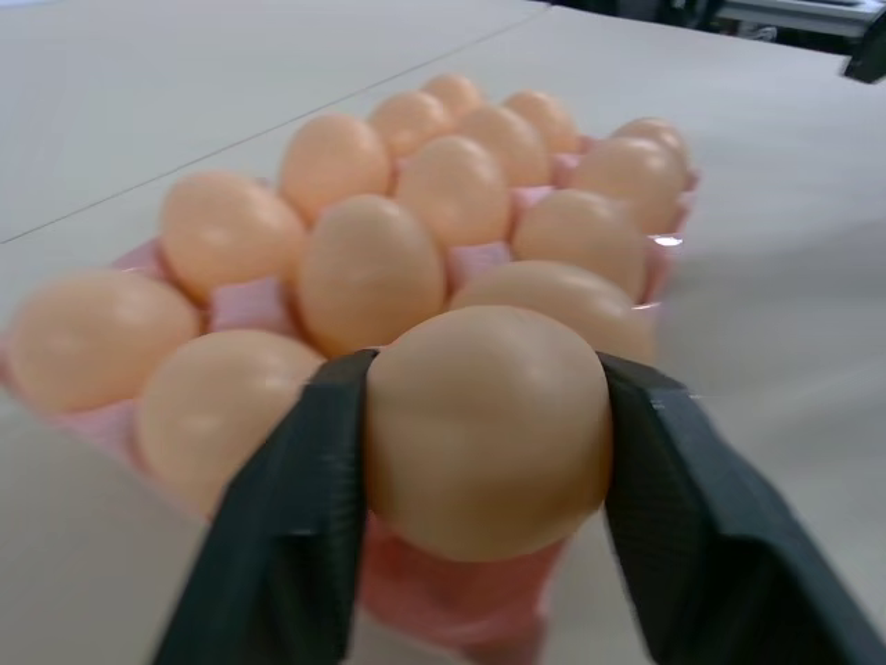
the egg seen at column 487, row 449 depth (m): 0.076
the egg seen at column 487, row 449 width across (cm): 3.6
